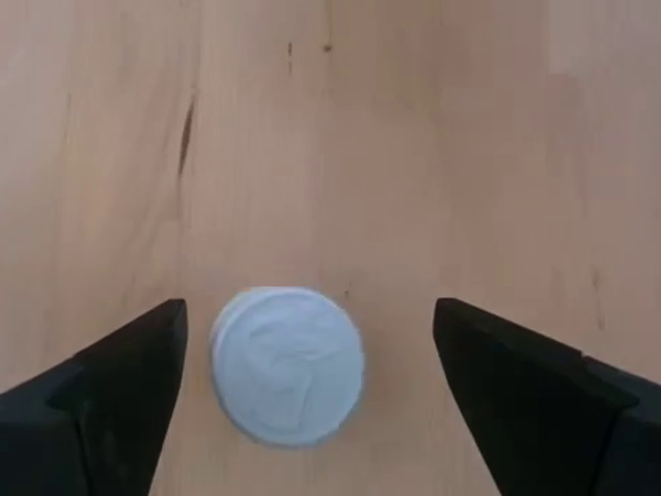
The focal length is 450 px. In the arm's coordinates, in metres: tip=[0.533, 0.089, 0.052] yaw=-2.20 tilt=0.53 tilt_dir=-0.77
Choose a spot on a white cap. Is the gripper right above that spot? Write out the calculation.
White cap: at (287, 342)
Where the gripper would land: (314, 325)
Offset right in the image ≈ -0.008 m
Offset up in the image ≈ -0.004 m
Image right, in the arm's axes = (cos(yaw), sin(yaw)) = (cos(-2.20), sin(-2.20)) = (-0.589, -0.808)
Image up, in the arm's axes = (-sin(yaw), cos(yaw)) = (0.808, -0.589)
Move = offset right * image right + offset up * image up = -0.008 * (-0.589, -0.808) + (-0.004) * (0.808, -0.589) = (0.001, 0.009) m
New position = tip + move = (0.533, 0.089) + (0.001, 0.009) = (0.534, 0.098) m
Distance to move = sqrt(0.001^2 + 0.009^2) = 0.009 m
Lined up (within 0.02 m)? 0.009 < 0.02, so yes
